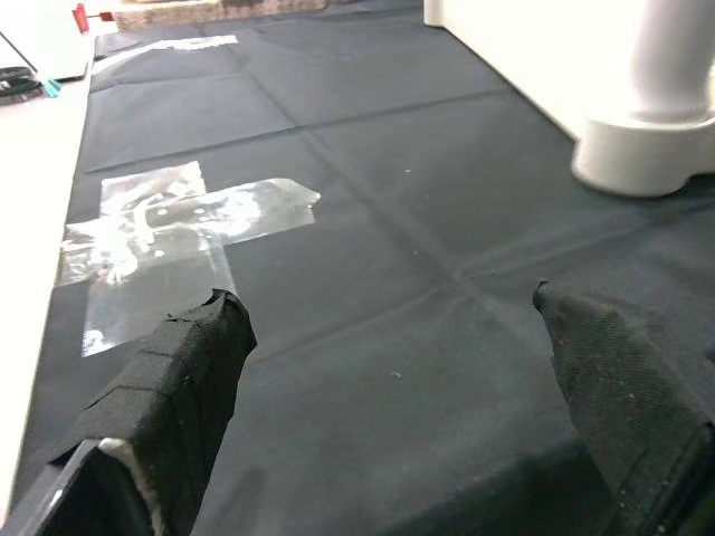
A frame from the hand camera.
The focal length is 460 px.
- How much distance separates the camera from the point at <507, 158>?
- Its depth is about 28 centimetres.
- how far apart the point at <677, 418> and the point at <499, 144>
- It comes to 26 centimetres.
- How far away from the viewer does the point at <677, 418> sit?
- 6 centimetres, roughly.
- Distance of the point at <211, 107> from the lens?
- It's 38 centimetres away.
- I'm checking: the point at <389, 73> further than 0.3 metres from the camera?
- yes
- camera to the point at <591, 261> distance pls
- I'd estimate 20 centimetres.
